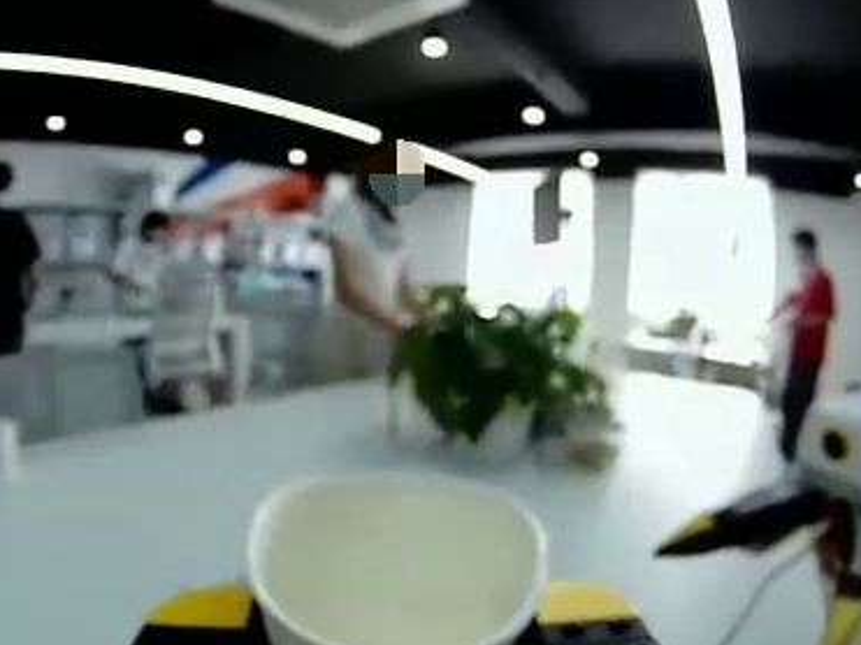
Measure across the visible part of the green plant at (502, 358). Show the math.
Actual span ≈ 20.3 cm
Endpoints: (489, 425), (514, 307)
Apparent span = √((514 − 489)² + (425 − 307)²) = 121 px
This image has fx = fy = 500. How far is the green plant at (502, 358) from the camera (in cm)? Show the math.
Depth = focal length × actual span ÷ apparent span = 500 × 20.3 ÷ 121 = 83.9 cm
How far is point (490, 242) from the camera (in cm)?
571.8
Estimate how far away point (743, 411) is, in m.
1.224
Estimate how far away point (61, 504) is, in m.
0.578
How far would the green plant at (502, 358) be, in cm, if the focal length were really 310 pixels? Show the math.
Depth = focal length × actual span ÷ apparent span = 310 × 20.3 ÷ 121 = 52.0 cm
